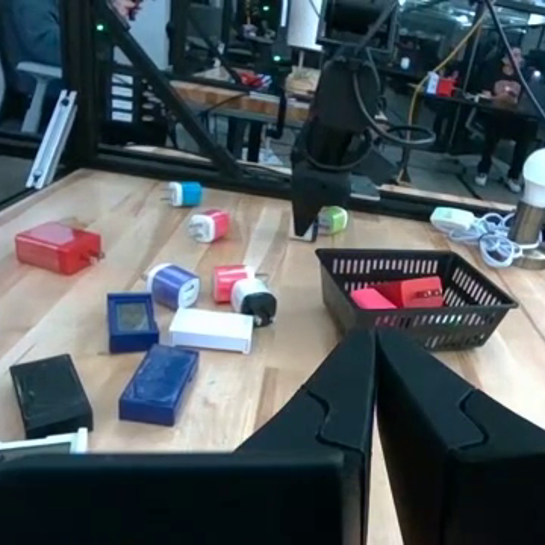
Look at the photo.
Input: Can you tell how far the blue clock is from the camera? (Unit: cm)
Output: 37.1
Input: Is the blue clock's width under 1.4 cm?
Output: no
